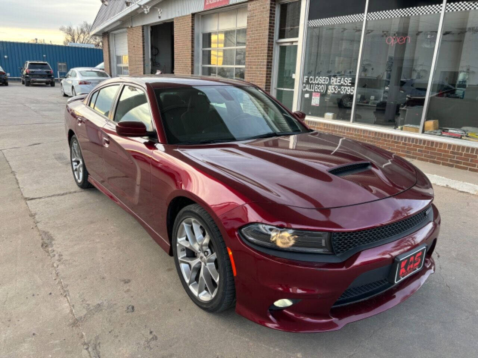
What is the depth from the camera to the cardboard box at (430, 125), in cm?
684.8
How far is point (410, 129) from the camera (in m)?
7.070
